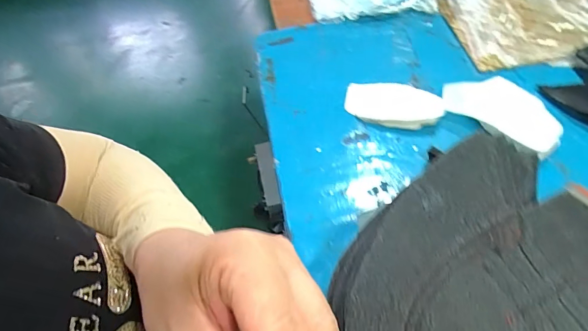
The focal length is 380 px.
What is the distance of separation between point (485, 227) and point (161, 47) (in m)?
2.052

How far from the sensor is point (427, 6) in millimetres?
526

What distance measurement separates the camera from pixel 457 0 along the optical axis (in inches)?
20.36

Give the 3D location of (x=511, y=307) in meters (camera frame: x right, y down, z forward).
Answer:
(0.114, 0.074, 0.198)

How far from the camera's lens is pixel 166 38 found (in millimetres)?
1976

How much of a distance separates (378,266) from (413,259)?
20 millimetres

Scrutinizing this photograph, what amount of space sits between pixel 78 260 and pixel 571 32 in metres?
0.560

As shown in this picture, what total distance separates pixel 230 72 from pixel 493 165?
1533 mm

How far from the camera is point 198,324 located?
0.486 feet

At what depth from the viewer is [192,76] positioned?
1.758 meters

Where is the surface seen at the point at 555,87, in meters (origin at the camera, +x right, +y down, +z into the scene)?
(0.291, -0.086, 0.421)

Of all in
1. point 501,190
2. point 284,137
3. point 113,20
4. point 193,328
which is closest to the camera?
point 193,328

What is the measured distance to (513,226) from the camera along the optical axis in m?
0.220

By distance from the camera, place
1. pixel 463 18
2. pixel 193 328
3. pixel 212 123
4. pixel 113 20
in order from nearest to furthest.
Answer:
pixel 193 328, pixel 463 18, pixel 212 123, pixel 113 20

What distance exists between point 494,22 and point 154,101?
1.706 meters

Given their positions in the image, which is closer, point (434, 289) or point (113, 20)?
point (434, 289)

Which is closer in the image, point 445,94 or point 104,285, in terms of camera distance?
point 104,285

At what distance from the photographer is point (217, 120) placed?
1.638 metres

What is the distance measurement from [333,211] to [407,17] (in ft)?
1.041

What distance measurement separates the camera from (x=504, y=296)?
201 millimetres

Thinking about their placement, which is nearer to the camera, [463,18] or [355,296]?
[355,296]

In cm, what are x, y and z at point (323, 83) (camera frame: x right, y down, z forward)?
(3.6, -9.9, 45.9)

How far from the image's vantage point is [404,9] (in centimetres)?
52.5
